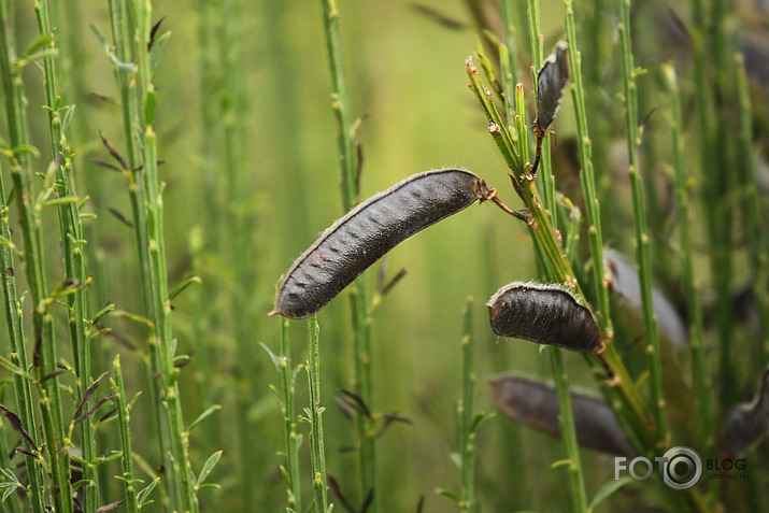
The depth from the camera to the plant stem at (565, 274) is 0.199 m.
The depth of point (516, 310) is 0.181 m.
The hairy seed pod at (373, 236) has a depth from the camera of 0.181 m.
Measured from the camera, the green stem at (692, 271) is 0.243 m away.
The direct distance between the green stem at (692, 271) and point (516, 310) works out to 0.077 m.
